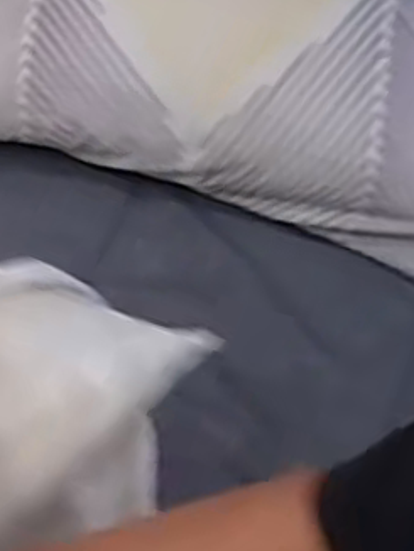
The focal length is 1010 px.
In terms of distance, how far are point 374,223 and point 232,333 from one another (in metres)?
0.149

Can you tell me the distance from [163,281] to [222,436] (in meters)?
0.137

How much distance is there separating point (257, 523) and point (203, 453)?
403mm

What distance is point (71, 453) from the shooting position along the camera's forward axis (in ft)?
1.796

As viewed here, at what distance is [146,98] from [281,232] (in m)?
0.169

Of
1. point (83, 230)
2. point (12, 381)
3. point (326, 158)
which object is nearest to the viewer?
point (12, 381)

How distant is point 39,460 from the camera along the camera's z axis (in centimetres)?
53.9

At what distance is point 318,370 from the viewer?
0.865 metres

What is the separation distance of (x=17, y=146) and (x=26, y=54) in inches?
3.91

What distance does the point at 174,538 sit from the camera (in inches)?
18.13

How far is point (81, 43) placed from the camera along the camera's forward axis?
0.846 metres

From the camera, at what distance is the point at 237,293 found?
0.872 m

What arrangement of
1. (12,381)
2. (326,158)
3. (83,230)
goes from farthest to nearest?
(83,230) > (326,158) > (12,381)

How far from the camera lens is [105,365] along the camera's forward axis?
58.2cm

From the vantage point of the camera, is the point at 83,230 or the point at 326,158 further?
the point at 83,230

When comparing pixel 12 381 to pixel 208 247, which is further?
pixel 208 247

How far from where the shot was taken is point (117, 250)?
90.2 cm

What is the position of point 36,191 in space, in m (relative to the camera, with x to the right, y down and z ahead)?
(-0.154, -0.075, 0.906)

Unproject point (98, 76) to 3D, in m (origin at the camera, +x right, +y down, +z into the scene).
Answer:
(-0.091, -0.167, 0.838)

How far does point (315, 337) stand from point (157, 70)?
261 mm

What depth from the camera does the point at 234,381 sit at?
0.858 meters

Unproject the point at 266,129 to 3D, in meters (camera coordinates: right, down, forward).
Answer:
(0.048, -0.117, 0.810)

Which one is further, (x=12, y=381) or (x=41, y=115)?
(x=41, y=115)
